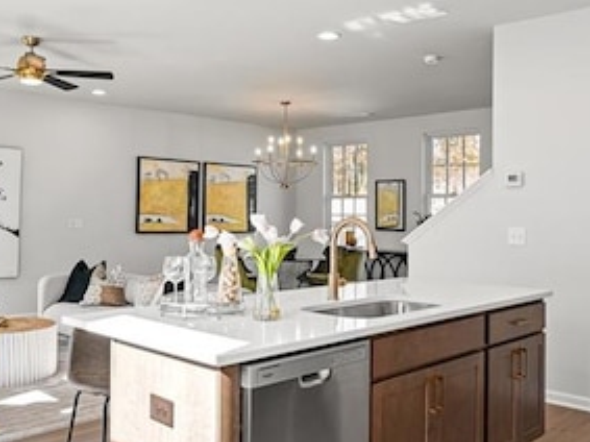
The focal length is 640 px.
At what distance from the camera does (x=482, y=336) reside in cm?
292

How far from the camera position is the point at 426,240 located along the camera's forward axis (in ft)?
16.4

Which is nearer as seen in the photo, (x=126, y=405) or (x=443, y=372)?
(x=126, y=405)

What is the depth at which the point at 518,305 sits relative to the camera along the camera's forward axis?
318 cm

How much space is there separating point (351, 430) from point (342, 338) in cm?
33

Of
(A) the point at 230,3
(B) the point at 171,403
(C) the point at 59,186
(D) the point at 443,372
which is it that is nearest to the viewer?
(B) the point at 171,403

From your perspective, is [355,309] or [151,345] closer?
[151,345]

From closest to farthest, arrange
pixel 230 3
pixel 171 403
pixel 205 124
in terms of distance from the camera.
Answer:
pixel 171 403
pixel 230 3
pixel 205 124

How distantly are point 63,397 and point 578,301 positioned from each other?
349cm

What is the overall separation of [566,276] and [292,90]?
3634mm

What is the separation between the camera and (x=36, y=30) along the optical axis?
15.3ft

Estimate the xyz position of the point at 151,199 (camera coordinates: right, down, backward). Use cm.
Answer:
(-189, -29, -831)

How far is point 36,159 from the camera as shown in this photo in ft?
23.6

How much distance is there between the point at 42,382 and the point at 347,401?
325 centimetres

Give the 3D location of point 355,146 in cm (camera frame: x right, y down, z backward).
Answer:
(87, -109, -938)

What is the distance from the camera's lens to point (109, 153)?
7.85 metres

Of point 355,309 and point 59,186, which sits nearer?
point 355,309

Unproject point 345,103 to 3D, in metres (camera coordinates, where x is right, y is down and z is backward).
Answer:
(0.59, -1.42, -7.67)

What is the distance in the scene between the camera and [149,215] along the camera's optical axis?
829 centimetres

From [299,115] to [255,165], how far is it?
1.22 m

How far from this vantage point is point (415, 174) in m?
8.64

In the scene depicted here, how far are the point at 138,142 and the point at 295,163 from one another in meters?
2.02

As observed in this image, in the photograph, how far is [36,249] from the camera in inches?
284
